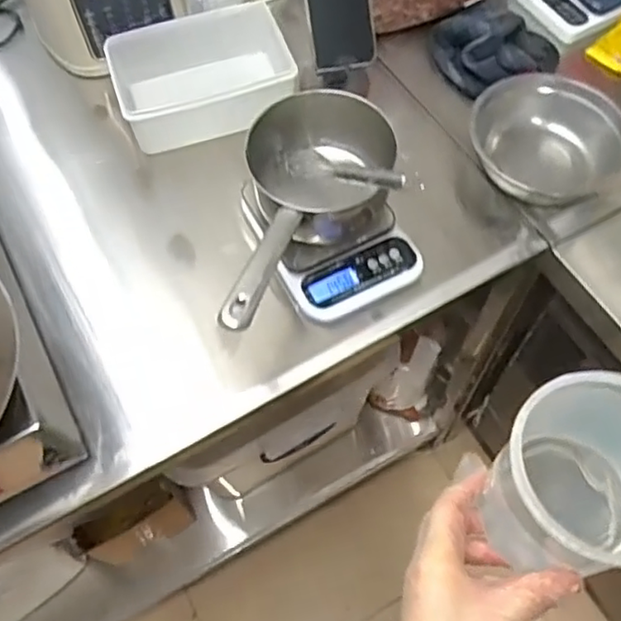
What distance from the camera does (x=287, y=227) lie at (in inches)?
24.74

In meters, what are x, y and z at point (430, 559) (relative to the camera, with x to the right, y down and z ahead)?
(0.071, 0.148, 0.381)

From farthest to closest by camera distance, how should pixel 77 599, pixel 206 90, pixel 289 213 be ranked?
pixel 77 599 > pixel 206 90 > pixel 289 213

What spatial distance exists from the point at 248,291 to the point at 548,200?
39.6 cm

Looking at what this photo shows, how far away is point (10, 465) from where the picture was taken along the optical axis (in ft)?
2.032

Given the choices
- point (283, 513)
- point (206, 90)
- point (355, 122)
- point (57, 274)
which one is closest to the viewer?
point (355, 122)

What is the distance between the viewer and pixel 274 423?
99.3 cm

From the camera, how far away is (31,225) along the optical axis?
1.058 meters

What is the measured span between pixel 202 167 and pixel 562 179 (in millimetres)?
453

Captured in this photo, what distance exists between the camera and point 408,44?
3.027ft

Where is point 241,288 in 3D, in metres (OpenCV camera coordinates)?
(-0.062, -0.020, 0.572)

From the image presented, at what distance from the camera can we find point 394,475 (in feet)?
4.565

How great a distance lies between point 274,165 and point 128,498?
68.8 centimetres

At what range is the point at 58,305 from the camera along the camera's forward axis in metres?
1.083

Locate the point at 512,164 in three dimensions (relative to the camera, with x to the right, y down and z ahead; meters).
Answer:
(0.254, -0.183, 0.812)

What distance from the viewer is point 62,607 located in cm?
124.1

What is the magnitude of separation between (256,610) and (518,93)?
1.108 meters

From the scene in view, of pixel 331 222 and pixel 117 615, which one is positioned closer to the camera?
pixel 331 222

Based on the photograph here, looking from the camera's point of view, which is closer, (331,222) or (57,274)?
(331,222)

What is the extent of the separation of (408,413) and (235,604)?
537 millimetres

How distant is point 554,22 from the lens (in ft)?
3.000

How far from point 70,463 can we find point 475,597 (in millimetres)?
448
